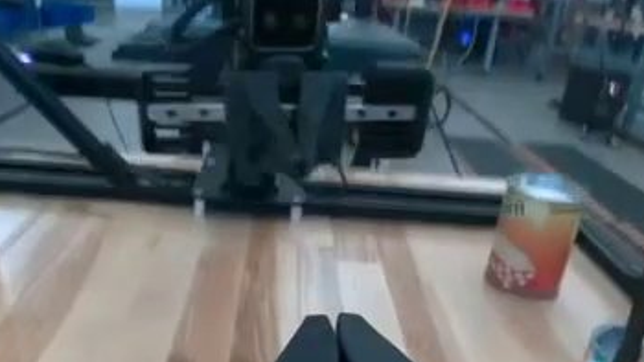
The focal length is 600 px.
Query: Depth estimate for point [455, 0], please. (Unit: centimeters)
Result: 432.2 cm or so.
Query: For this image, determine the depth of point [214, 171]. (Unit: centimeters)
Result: I'd say 69.0 cm.
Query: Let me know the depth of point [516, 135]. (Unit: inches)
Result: It's roughly 156.0 in from the lens.
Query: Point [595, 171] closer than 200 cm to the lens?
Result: no
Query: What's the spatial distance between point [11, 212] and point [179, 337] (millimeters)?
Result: They're about 289 mm apart.
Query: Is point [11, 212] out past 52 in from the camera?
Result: no
